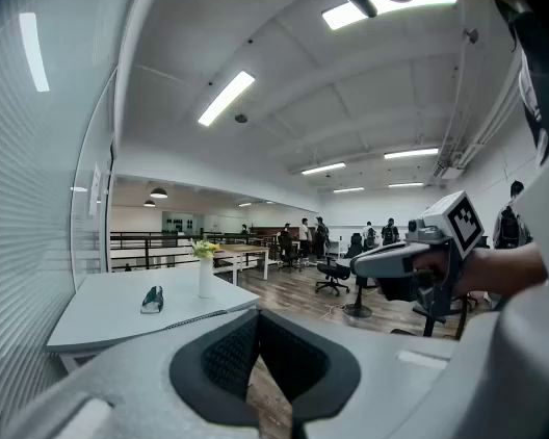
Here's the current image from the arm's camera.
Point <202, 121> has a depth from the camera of 229 cm.
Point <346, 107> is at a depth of 290 cm.
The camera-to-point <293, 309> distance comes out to 211 cm.
